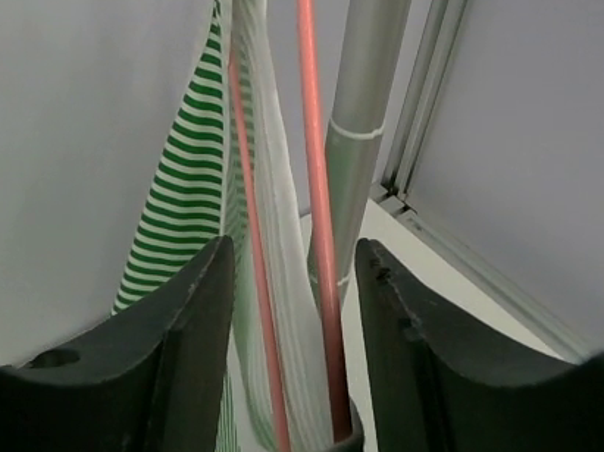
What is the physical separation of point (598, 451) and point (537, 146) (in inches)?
23.57

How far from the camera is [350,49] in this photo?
18.8cm

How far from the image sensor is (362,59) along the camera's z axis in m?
0.19

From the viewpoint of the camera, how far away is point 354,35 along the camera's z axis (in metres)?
0.18

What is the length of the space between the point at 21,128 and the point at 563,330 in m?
0.56

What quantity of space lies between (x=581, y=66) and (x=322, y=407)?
48.5cm

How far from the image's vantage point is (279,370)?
15.0cm

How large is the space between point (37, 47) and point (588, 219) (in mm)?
519

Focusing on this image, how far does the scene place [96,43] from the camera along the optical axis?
35.7cm

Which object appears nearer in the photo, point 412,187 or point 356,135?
point 356,135

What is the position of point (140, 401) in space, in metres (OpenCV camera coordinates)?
(-0.018, 0.019, 0.065)

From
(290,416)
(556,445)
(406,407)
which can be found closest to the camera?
(556,445)

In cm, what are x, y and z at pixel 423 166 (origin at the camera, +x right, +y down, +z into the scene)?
(15.5, -7.6, 72.2)

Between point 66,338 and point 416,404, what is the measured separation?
1.677 feet

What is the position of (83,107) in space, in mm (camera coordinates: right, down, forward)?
(-148, -80, 382)

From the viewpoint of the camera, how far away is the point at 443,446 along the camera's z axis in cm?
6.5

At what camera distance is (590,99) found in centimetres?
51.9

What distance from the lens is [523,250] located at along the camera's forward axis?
657 millimetres

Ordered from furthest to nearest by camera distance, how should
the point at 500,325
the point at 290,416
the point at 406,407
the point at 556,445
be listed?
the point at 500,325 > the point at 290,416 > the point at 406,407 > the point at 556,445

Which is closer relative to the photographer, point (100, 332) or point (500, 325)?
point (100, 332)

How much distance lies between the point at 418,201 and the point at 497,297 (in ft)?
0.57

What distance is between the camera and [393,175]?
751 mm

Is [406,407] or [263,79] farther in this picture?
[263,79]
